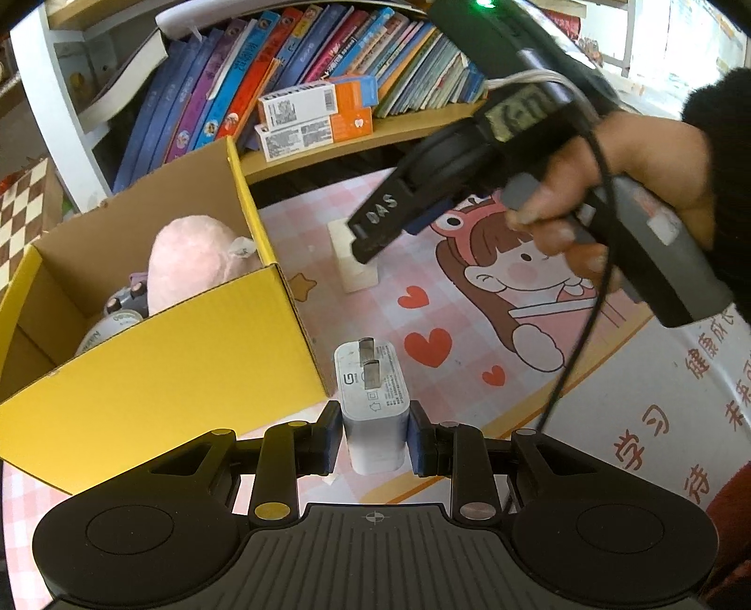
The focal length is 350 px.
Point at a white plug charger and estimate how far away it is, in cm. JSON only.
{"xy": [374, 397], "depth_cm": 12.8}
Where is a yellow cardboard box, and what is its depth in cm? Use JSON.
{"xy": [228, 359], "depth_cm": 15.7}
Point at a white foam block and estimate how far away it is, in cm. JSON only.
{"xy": [358, 276], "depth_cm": 29.6}
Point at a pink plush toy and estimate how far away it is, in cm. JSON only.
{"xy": [196, 253], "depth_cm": 18.7}
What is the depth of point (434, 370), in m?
0.233
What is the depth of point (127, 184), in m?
0.346
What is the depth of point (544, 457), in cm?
8.1
